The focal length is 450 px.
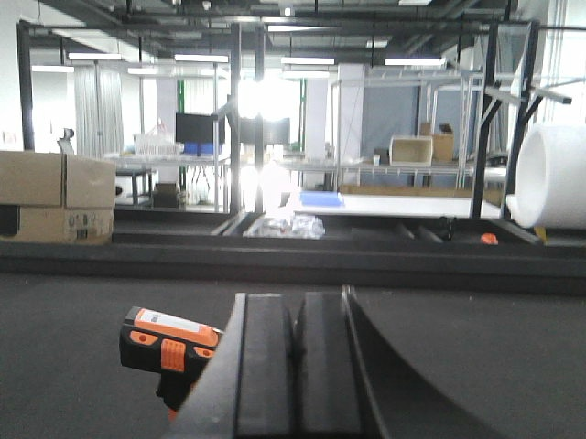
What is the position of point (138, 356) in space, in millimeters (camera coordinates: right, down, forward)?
(-134, 134, 408)

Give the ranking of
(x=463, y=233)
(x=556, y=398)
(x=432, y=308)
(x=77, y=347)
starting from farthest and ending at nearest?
(x=463, y=233) > (x=432, y=308) > (x=77, y=347) > (x=556, y=398)

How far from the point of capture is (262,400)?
0.079 m

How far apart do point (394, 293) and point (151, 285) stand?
54.5cm

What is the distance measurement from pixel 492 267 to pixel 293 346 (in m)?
1.042

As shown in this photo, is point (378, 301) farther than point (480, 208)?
No

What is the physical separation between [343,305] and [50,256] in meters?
1.151

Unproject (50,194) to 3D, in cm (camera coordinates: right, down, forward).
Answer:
(-57.7, -2.7, 111.1)

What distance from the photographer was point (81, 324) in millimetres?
838

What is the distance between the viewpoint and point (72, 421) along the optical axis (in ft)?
1.857

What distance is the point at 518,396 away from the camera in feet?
2.081

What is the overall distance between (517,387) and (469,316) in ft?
0.789

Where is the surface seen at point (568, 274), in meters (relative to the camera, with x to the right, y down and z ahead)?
(0.610, 0.152, 1.011)

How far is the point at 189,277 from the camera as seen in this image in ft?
3.537

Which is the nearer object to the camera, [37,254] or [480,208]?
[37,254]

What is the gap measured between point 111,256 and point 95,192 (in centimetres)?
25.9

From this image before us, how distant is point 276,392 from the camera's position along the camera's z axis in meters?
0.080

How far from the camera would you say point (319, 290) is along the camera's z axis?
39.29 inches

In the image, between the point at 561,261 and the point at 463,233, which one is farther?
the point at 463,233

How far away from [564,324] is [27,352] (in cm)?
94.7

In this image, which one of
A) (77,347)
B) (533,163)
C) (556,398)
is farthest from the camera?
(533,163)

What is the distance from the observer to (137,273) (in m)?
1.086

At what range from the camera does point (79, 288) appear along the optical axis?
1.016 metres
